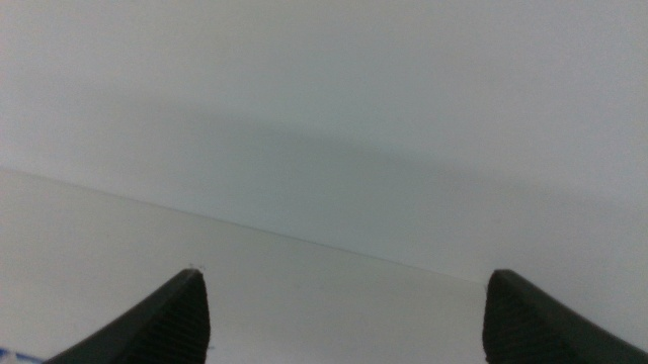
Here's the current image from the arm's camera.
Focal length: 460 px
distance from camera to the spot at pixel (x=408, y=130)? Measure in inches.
22.6

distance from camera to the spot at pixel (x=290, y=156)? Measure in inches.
24.1

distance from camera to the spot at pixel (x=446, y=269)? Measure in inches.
26.6

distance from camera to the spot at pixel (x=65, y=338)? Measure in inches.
18.6

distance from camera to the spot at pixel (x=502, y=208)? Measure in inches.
24.0

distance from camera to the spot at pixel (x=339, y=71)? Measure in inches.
21.5

